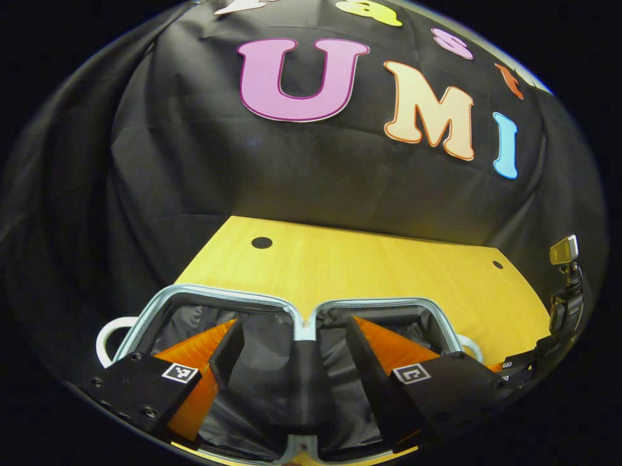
Operator: camera to the suitcase @ (220,294) distance pls
Robot: ~10.7in
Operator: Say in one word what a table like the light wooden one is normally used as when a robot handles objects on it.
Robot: Worksurface
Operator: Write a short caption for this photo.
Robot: A two-fingered gripper reaches over an open case in front of colorful letters.
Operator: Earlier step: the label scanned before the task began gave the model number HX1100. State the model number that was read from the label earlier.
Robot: The model number was HX1100.
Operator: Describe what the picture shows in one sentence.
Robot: A gripper with two orange-and-black fingers is held over an open, black-lined case on a light wooden table, with colorful letters on a black cloth behind it.
